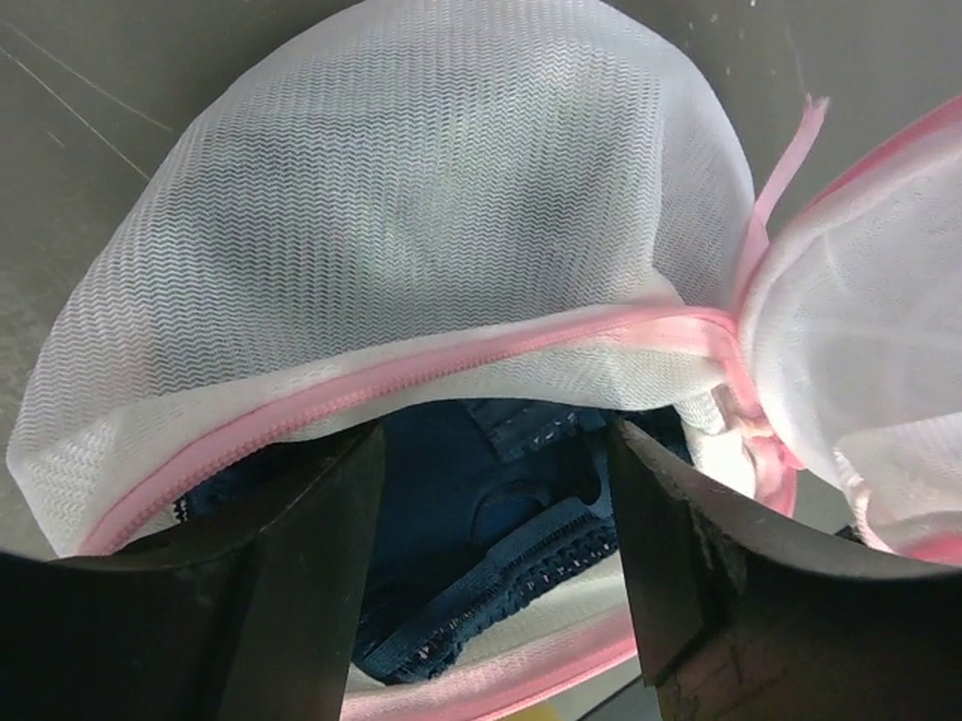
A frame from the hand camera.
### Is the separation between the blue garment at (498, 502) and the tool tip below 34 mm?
yes

